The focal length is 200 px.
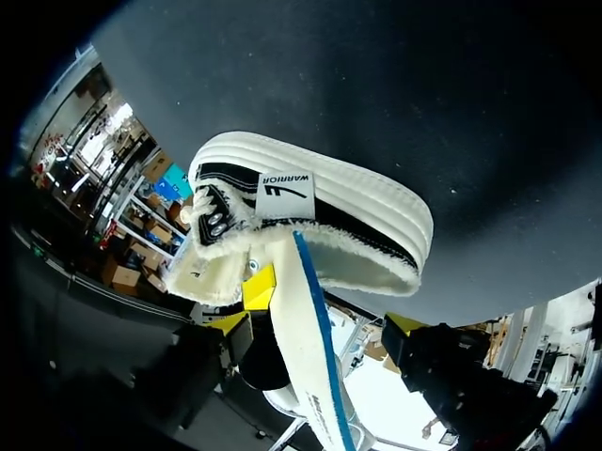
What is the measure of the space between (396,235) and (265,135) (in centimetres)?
12.1

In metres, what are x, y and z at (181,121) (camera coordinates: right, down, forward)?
(-0.169, -0.150, 0.174)

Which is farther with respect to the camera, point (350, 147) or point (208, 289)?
point (208, 289)

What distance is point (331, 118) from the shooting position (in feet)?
0.313

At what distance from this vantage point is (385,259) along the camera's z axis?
0.343ft

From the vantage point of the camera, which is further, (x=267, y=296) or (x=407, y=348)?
(x=267, y=296)

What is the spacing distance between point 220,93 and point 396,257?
17.1 cm

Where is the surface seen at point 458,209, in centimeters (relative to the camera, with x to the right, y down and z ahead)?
(9.0, -1.9, 9.8)

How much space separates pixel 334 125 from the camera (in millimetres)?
99

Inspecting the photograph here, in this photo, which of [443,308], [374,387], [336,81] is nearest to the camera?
[336,81]

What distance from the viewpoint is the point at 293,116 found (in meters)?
0.106

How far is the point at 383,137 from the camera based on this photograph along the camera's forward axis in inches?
3.53

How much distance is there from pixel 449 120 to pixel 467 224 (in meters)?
0.073

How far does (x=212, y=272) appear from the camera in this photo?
151 mm

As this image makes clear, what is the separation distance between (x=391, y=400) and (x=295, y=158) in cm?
307.5

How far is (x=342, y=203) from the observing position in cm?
11.0

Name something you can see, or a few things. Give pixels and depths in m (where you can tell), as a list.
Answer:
- shoe (330, 212): 0.110 m
- insole (314, 357)

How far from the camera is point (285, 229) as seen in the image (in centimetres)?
10.7
